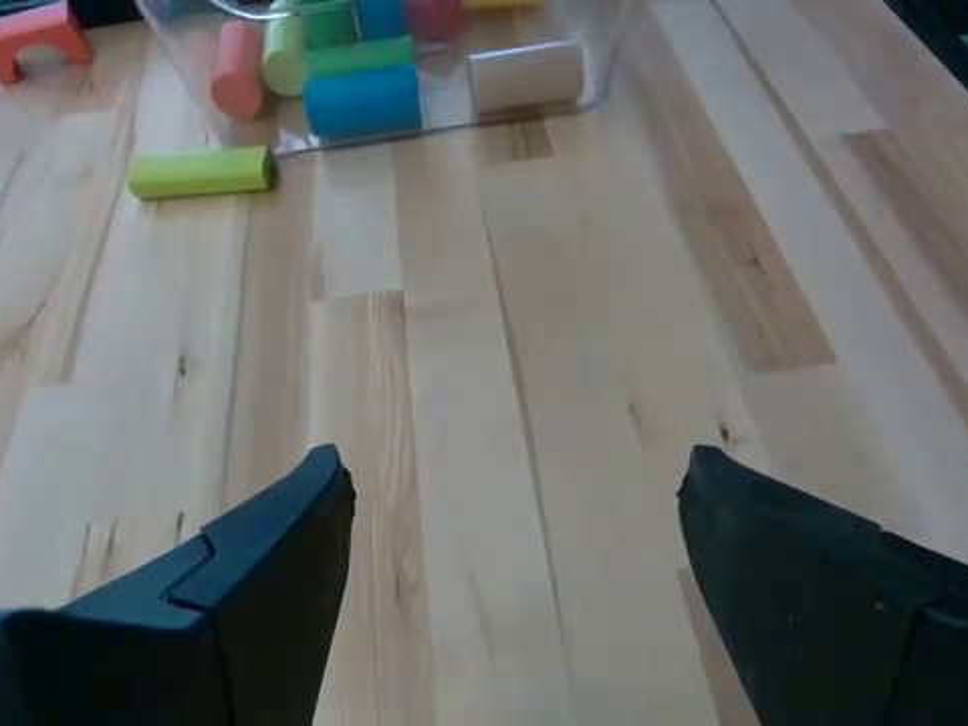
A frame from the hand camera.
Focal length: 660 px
Input: If things can only be pushed rightward in the camera's view, which of the orange-red block seen at 15,31 or the tan cylinder seen at 531,73 should be pushed to widen the gap between them?
[a] the orange-red block
[b] the tan cylinder
Output: b
Input: Reading this image like a line of Arabic text, which would you reach first, the tan cylinder seen at 531,73 or the orange-red block seen at 15,31?
[a] the tan cylinder
[b] the orange-red block
Output: a
